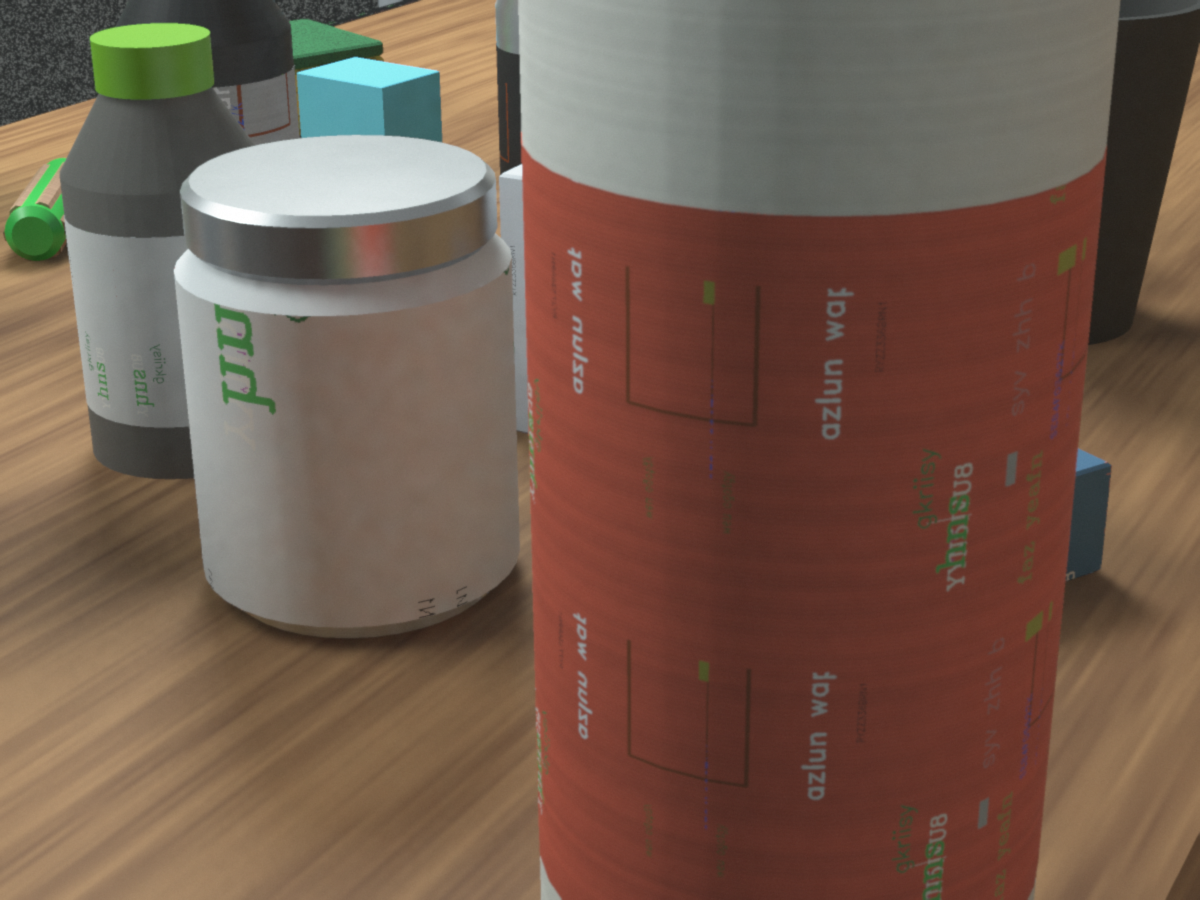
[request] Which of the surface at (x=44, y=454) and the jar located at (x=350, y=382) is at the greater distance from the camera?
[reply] The more distant is the surface at (x=44, y=454).
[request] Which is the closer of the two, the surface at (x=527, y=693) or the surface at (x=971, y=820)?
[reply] Going with the surface at (x=971, y=820).
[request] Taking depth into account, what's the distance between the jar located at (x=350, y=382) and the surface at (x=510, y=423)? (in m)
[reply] Straight line: 0.048 meters.
